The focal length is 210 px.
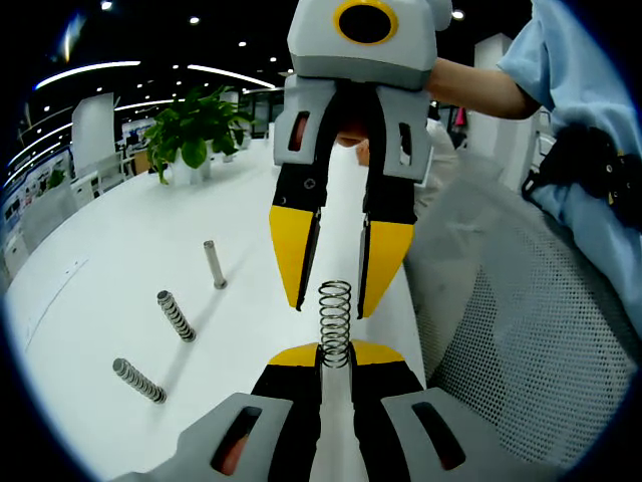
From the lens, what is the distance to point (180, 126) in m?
0.400

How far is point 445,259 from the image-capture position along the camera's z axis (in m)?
0.246

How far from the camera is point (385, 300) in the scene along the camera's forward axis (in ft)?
0.762

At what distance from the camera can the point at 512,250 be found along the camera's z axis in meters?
0.164

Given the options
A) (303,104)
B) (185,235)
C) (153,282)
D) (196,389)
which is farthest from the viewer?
(185,235)

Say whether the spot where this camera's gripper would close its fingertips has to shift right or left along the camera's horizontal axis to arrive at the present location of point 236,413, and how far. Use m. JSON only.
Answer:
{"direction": "left", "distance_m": 0.032}

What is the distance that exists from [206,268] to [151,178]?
0.810 metres

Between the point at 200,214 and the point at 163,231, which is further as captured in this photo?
the point at 200,214

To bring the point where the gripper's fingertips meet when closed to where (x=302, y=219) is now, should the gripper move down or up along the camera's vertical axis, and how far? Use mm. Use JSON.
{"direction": "up", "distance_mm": 70}

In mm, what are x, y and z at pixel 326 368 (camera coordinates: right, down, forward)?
(-3, 106, 160)

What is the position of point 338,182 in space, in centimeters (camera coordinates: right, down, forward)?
(2.6, -18.1, 60.5)

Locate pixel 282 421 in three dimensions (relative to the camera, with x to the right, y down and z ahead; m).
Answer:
(-0.014, 0.052, 0.045)

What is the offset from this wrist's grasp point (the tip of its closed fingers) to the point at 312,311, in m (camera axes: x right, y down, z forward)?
(-0.021, 0.011, 0.097)

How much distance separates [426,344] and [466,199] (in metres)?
0.192

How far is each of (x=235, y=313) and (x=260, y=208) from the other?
10.45 inches

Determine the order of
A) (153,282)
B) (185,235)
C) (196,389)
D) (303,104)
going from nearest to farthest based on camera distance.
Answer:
(303,104)
(196,389)
(153,282)
(185,235)

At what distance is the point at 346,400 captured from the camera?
0.136 meters

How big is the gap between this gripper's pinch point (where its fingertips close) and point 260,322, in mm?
109

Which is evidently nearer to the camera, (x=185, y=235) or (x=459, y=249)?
(x=459, y=249)

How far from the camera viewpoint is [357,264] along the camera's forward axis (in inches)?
11.27

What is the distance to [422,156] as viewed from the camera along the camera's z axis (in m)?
0.096

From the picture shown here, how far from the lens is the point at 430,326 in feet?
0.698

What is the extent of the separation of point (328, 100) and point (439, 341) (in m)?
0.242

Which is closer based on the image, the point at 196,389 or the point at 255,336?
the point at 196,389

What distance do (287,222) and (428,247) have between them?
0.796ft

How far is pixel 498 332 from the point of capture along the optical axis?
0.140 metres

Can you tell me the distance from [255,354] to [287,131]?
0.578 ft
